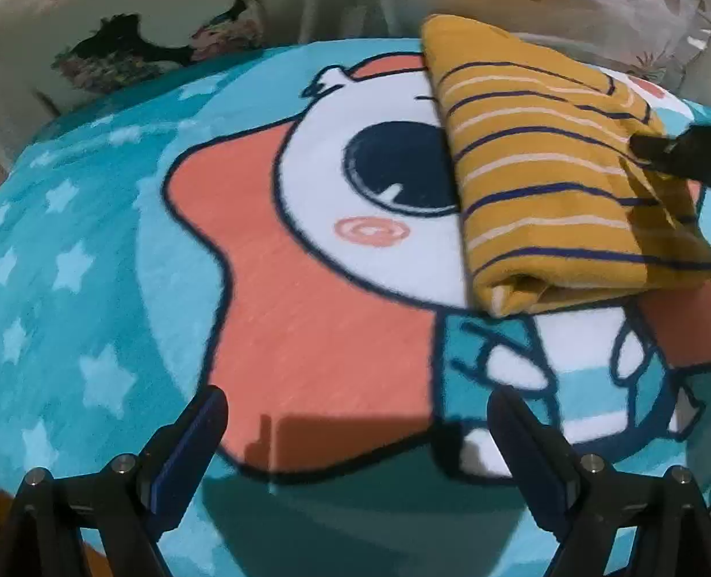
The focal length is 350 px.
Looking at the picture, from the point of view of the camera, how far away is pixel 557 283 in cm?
16.4

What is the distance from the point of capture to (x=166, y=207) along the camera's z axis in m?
0.25

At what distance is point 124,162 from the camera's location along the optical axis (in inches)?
11.05

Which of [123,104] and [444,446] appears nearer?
[444,446]

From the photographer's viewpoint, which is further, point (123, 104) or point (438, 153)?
point (123, 104)

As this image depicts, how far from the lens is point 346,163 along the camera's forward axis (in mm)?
248

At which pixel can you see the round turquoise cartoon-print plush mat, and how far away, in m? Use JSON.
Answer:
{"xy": [76, 262], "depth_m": 0.240}

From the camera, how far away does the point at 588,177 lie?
0.557 feet

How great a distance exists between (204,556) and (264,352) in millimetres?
133

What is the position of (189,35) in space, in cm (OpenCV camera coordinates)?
(-18.2, -27.8, 28.3)

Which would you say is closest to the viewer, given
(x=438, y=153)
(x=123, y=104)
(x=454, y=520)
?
(x=454, y=520)

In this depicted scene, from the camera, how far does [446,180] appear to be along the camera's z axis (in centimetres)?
23.8

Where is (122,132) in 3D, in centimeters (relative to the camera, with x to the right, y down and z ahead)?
(-25.1, -16.8, 29.3)

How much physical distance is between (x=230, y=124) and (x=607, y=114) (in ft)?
1.02

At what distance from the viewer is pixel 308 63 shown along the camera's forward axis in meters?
0.31

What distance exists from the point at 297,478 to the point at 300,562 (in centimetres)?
5.0

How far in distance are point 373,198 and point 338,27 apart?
303 millimetres

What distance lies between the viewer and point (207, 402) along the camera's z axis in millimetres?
97
